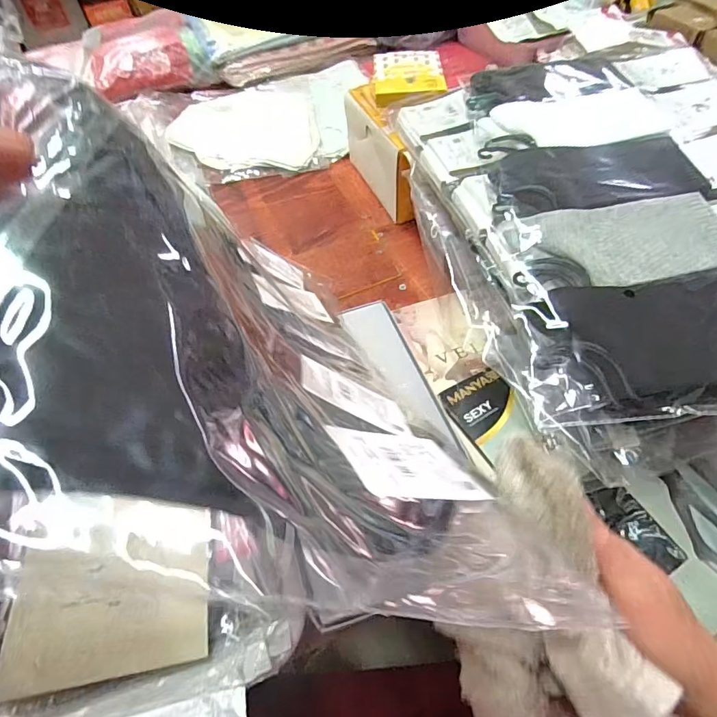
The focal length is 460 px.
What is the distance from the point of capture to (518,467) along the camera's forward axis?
0.781 ft

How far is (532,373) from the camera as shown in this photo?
368mm

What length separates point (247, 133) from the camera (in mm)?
909

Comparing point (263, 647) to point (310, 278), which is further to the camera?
point (310, 278)

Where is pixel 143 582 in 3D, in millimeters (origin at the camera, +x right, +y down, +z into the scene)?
(-163, 170, 350)

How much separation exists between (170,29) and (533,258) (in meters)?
1.09

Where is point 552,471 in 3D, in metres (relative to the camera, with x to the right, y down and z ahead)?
(0.096, 0.055, 0.228)

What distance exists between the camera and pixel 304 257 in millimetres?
699

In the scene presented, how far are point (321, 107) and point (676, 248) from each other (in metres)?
0.79

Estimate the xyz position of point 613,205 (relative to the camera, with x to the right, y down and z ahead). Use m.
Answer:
(0.207, -0.124, 0.376)

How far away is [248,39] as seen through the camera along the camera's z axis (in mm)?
1008

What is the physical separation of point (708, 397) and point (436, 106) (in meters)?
0.44

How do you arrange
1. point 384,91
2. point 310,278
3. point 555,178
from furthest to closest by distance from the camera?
point 384,91 → point 310,278 → point 555,178

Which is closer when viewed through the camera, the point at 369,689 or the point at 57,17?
the point at 369,689

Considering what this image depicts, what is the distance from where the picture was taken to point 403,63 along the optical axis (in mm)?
683

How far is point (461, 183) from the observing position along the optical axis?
478 millimetres

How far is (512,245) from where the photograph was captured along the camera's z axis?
40.2 centimetres

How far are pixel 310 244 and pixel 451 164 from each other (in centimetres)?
28.7

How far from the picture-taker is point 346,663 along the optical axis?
1.891 feet

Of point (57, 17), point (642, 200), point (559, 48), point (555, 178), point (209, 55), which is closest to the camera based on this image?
point (642, 200)

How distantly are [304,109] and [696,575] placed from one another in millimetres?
967

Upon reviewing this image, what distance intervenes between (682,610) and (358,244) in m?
0.59

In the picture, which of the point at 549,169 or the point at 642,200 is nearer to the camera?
the point at 642,200
